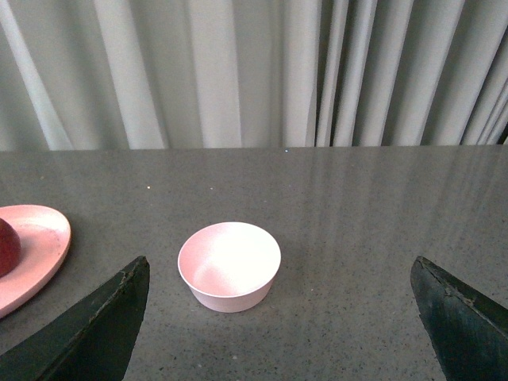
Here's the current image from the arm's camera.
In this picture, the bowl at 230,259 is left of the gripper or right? left
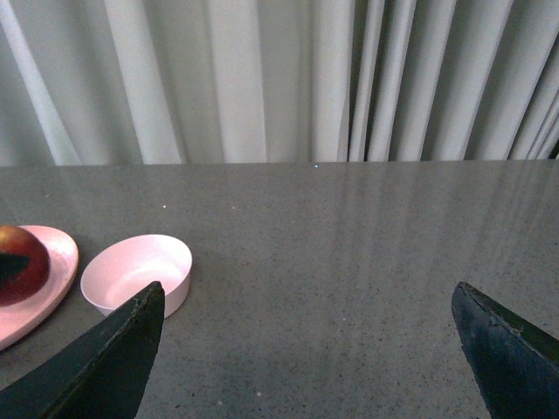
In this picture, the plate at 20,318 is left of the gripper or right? left
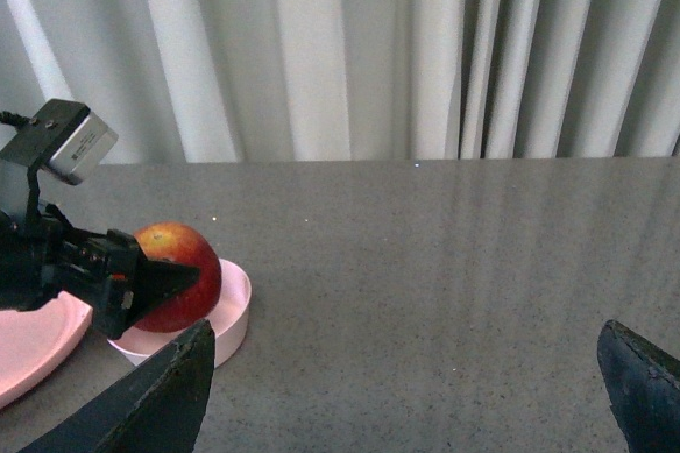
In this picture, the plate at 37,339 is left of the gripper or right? left
